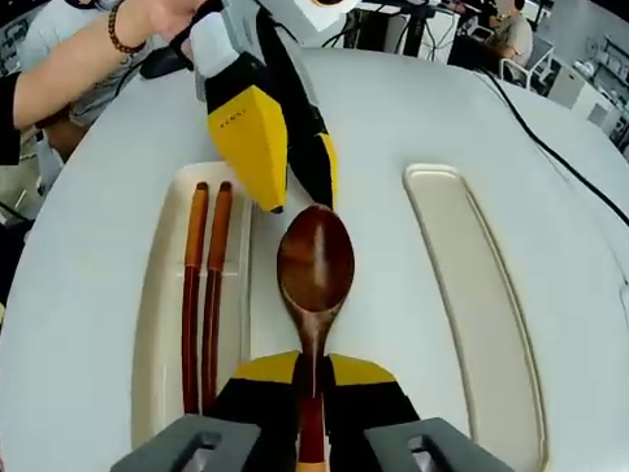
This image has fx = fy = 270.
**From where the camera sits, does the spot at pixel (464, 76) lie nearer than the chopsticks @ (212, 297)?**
no

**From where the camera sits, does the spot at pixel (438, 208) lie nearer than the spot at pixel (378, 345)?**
no

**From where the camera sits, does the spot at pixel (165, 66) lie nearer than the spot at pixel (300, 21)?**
no

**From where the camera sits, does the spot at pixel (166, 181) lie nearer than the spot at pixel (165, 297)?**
no

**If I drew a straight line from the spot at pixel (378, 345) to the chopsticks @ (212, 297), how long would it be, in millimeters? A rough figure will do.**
87

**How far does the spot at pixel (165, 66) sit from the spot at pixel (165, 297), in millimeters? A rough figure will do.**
339

